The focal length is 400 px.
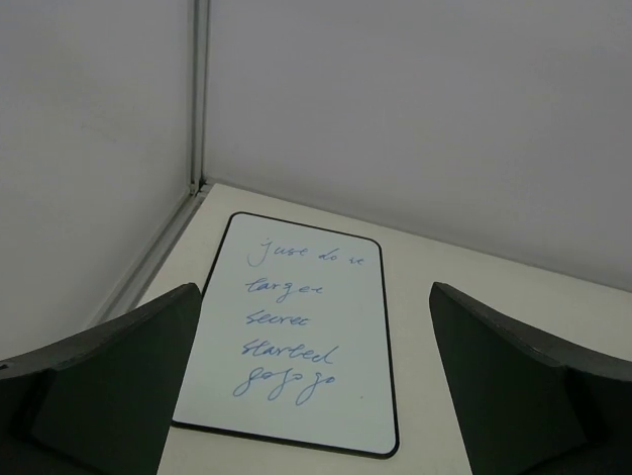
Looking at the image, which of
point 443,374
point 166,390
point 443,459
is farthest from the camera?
point 443,374

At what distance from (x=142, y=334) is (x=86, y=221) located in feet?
1.580

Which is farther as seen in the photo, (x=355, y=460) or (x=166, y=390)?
(x=355, y=460)

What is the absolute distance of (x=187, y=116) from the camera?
76.0 cm

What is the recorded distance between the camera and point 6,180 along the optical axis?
367 mm

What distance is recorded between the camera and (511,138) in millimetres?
718

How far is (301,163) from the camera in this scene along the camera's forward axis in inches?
32.11

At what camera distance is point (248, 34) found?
0.691 m

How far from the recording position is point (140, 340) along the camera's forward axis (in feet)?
0.331

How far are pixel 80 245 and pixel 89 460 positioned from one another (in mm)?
503

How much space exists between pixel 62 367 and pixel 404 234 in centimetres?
79.1

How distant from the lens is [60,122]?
1.380 ft

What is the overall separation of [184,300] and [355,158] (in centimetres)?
69.2

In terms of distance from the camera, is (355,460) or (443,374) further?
(443,374)

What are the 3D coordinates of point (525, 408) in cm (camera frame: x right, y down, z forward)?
(4.4, 3.6, 8.1)

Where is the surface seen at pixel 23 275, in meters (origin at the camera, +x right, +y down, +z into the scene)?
(-0.311, 0.040, 0.418)

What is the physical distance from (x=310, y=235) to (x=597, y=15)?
22.38 inches

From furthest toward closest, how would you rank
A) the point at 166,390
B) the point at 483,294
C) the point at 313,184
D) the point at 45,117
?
the point at 313,184 > the point at 483,294 > the point at 45,117 > the point at 166,390

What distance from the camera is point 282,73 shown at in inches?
28.30

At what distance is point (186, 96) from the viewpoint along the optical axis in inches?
28.92

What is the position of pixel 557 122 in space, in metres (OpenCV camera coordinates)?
(0.424, -0.201, 0.689)

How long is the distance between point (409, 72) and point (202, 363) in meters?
0.569

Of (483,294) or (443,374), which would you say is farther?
(483,294)
